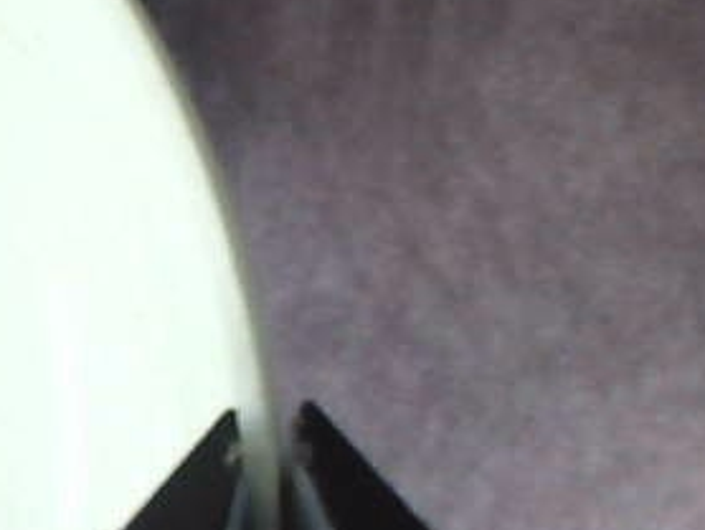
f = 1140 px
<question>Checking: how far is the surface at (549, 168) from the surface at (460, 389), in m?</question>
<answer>Around 0.051 metres.</answer>
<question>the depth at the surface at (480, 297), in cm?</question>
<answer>Around 24.3 centimetres.</answer>
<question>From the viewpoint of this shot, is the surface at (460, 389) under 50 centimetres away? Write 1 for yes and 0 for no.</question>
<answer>1</answer>
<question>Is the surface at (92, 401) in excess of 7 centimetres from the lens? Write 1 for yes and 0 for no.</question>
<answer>1</answer>
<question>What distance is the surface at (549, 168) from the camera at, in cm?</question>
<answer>Around 23.3 centimetres.</answer>
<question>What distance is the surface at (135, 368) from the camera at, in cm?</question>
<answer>Around 15.0 centimetres.</answer>
